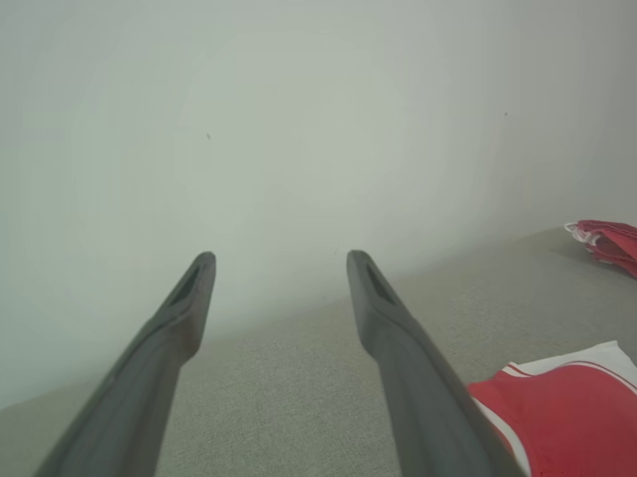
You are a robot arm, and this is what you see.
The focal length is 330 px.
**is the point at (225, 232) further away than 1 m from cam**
Nope

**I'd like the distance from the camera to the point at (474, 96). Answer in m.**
0.636 m

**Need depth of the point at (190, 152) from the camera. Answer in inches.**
17.9 in

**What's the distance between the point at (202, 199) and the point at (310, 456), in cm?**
37.2 cm

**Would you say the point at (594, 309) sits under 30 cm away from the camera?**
Nope

